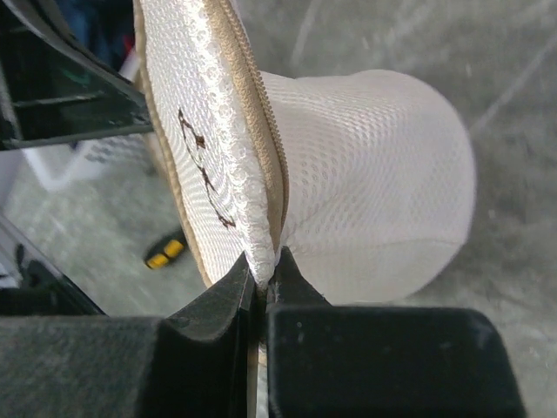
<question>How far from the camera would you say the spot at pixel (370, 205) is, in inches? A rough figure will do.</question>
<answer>6in.</answer>
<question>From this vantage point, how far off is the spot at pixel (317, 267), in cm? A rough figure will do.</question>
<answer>15cm.</answer>
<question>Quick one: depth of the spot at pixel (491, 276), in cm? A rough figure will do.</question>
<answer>24cm.</answer>
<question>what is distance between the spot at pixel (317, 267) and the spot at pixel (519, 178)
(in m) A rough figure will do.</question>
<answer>0.18m.</answer>
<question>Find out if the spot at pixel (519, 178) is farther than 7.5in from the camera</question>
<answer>Yep.</answer>
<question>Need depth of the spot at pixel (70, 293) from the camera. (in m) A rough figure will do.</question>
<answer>0.50m.</answer>
